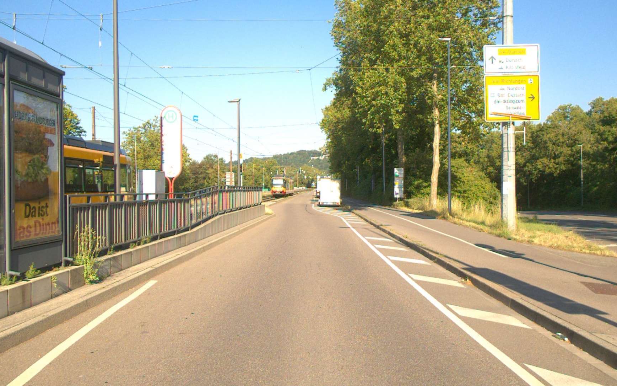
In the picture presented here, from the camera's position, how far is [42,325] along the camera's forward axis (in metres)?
6.14

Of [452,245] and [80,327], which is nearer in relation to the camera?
[80,327]

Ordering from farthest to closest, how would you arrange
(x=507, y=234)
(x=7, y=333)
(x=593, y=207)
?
1. (x=593, y=207)
2. (x=507, y=234)
3. (x=7, y=333)

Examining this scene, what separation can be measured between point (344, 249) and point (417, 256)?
7.36 feet

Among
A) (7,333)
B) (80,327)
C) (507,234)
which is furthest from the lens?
(507,234)

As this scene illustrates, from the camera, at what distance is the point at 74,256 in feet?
27.1

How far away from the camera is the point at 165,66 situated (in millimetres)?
20697

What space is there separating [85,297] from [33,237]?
3.21 ft

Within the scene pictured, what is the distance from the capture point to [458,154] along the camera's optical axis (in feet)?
182

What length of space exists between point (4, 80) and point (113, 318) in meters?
2.89

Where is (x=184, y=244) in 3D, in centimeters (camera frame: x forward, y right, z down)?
(1408, -302, 119)

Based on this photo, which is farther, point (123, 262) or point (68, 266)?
point (123, 262)

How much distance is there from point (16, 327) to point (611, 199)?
234ft

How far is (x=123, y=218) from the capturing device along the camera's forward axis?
10266 mm

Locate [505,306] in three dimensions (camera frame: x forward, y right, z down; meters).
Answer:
(7.92, 2.73, 1.50)

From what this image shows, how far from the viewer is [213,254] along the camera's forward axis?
44.6ft

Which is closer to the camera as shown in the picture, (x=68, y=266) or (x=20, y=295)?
(x=20, y=295)

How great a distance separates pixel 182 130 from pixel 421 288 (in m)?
8.16

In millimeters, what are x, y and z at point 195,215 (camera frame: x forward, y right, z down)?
(15899, -3126, 581)

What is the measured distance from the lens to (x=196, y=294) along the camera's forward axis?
8.48m

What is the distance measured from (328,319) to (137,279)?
3688 millimetres

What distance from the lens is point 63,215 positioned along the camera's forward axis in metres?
8.00

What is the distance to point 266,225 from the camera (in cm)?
2501
